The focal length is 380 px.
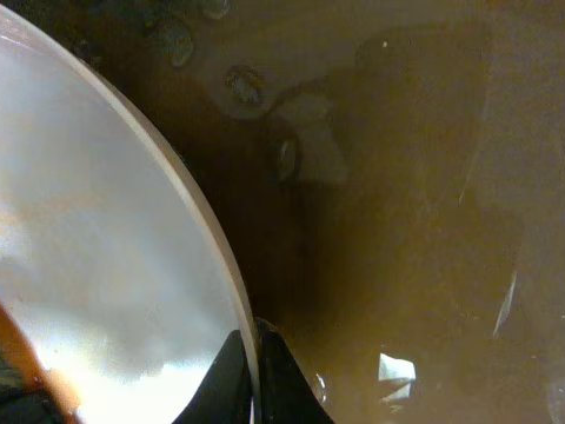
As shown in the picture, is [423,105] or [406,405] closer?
[423,105]

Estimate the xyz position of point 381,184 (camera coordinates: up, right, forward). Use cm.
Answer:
(0.6, 2.2, 8.6)

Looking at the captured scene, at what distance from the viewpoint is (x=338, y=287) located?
9.5 centimetres

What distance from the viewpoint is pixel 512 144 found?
0.077 metres

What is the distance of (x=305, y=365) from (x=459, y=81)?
3.06 inches

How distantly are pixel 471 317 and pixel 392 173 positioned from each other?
0.037 metres

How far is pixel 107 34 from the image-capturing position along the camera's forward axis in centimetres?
9.2

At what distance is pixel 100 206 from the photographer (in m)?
0.105

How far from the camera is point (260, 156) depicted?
9.1cm

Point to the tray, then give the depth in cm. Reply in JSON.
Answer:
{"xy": [446, 236], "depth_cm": 8.5}

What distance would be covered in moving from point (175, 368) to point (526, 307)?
9.2 centimetres

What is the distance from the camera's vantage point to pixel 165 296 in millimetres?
108

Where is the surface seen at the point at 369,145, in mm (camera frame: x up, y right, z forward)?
(14, 19, 84)

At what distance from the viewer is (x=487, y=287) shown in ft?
0.282

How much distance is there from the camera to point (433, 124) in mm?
80

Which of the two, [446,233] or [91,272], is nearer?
[446,233]

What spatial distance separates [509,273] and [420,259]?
17 millimetres

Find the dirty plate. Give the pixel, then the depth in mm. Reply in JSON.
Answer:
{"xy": [58, 201], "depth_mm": 109}
